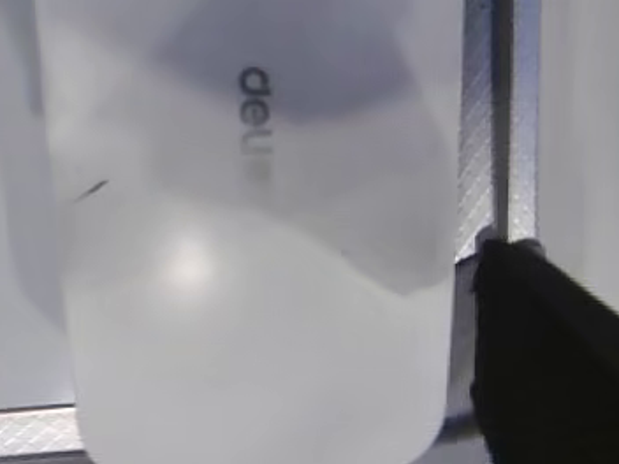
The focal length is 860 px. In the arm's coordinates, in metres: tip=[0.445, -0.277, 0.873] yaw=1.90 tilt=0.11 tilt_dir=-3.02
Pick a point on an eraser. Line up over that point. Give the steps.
Eraser: pixel (243, 79)
Where the gripper would land: (224, 260)
Error right in the image: about 0.003 m
Error up in the image: about 0.028 m
Image right, in the arm's axes = (cos(yaw), sin(yaw)) = (cos(1.90), sin(1.90)) = (-0.323, 0.946)
Image up, in the arm's axes = (-sin(yaw), cos(yaw)) = (-0.946, -0.323)
Move = error right * image right + error up * image up = 0.003 * (-0.323, 0.946) + 0.028 * (-0.946, -0.323) = (-0.027, -0.006) m
Target = tip + move = (0.445, -0.277) + (-0.027, -0.006) = (0.418, -0.283) m
Distance to move = sqrt((-0.027)^2 + (-0.006)^2) = 0.028 m
Lined up to begin with (within 0.02 m)? 0.028 >= 0.02, so no
